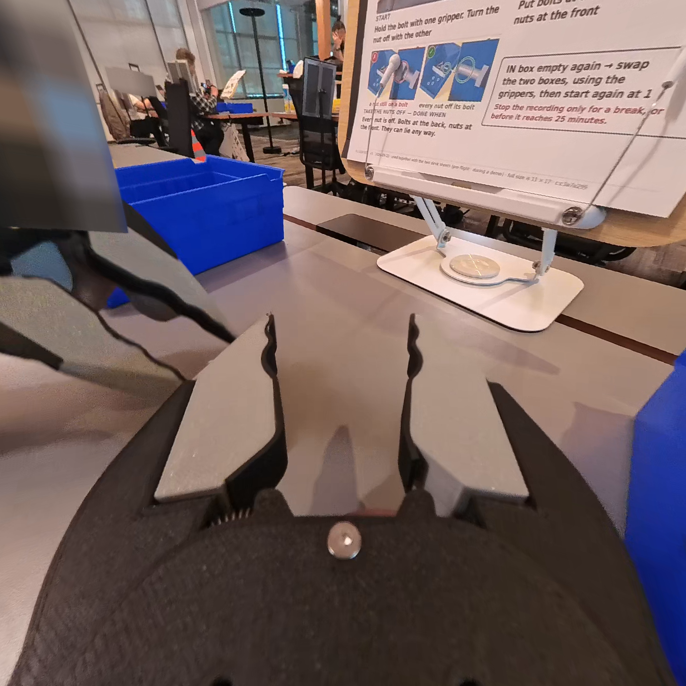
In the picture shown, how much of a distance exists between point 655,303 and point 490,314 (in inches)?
7.86

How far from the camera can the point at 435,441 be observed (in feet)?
0.235

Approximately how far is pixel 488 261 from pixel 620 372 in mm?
198

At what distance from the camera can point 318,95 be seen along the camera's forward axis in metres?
2.084

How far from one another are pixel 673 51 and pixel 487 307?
204 millimetres

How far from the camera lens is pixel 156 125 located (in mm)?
4175

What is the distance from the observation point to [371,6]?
264 millimetres

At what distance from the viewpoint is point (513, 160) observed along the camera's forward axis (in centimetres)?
22.3

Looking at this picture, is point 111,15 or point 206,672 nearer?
point 206,672

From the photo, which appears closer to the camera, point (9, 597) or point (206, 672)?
point (206, 672)

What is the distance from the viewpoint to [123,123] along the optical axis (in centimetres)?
430.1

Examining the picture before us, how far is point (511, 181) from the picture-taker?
8.94 inches

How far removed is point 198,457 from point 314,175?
14.991 ft

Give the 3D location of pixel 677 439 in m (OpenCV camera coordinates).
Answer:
(0.171, 0.049, 0.147)

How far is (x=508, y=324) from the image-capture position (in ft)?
0.981

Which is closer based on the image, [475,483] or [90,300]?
[475,483]

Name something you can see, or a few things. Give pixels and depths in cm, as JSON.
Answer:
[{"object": "board", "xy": [537, 93], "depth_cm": 20.4}, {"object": "blue bin", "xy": [208, 212], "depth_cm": 36.0}]

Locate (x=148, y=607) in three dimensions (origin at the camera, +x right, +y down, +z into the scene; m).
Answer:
(-0.029, 0.039, 0.042)
